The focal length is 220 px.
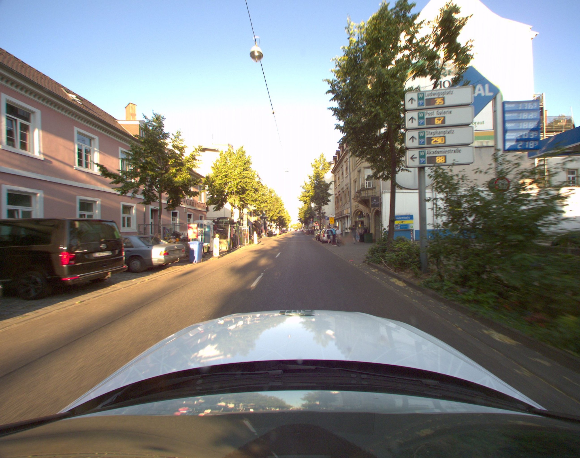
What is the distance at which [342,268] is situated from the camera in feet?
27.8

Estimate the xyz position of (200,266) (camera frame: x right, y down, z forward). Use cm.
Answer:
(-417, 170, 963)

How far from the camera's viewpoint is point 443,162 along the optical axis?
6262 millimetres

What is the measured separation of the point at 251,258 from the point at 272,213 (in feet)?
122

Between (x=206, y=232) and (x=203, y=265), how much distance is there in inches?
217

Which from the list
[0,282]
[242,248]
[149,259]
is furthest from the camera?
[242,248]

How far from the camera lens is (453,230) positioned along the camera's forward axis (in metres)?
4.49

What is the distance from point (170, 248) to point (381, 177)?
9826 millimetres

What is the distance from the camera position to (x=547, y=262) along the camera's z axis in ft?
10.7

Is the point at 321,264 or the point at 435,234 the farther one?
the point at 321,264

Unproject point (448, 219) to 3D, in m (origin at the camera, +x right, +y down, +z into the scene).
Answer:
(3.37, -0.19, 4.75)

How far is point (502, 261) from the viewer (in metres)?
3.43

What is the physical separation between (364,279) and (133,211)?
1756 cm

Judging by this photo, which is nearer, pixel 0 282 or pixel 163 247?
pixel 0 282

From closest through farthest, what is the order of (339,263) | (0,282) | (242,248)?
(0,282)
(339,263)
(242,248)

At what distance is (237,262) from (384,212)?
1357 centimetres

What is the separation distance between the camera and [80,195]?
486 inches

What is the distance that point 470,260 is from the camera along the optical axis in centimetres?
407

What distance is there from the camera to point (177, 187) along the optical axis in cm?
1227

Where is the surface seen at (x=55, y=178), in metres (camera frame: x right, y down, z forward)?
(-12.16, -2.47, 11.08)

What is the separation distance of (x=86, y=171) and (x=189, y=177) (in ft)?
19.5

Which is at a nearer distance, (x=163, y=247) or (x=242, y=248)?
(x=163, y=247)

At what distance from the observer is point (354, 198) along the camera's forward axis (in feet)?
86.5
